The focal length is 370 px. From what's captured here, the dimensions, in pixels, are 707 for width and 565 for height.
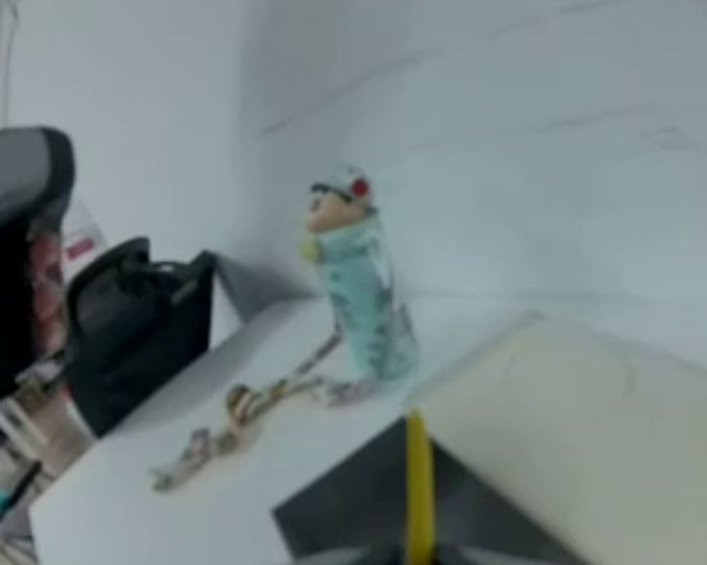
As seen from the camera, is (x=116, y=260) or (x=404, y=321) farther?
(x=116, y=260)

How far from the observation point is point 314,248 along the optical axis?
13.77 inches

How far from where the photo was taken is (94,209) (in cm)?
145.1

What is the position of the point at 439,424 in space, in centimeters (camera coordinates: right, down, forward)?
(5.2, 8.6, 20.9)

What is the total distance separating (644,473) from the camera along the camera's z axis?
0.126m

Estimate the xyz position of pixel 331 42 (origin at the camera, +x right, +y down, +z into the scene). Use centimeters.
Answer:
(-3.6, -32.3, 47.9)

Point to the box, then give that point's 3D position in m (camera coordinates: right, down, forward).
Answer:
(348, 497), at (-0.006, 0.124, 0.191)

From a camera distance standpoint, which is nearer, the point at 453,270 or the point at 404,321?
the point at 404,321

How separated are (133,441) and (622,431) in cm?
59.9

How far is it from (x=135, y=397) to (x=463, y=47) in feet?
2.382

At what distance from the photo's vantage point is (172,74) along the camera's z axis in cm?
71.1

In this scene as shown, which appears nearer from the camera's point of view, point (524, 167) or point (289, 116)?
point (524, 167)

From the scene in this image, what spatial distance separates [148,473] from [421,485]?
0.439 metres

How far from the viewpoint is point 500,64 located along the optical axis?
0.364 meters

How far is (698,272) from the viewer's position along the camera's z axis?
0.300 meters

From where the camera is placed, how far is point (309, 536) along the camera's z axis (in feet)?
0.569

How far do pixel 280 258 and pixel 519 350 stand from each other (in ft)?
2.019

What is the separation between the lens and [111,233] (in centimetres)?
144.3
